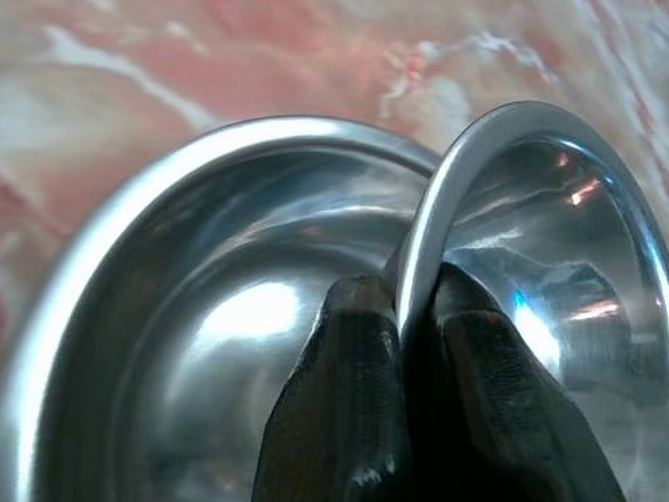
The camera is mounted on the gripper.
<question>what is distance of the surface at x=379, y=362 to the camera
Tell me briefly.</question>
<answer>Close to 6.6 centimeters.</answer>
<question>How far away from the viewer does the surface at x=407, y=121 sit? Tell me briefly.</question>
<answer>Estimated at 25.0 centimeters.</answer>
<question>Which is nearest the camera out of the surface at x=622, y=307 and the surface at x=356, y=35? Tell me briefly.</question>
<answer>The surface at x=622, y=307, it seems.</answer>
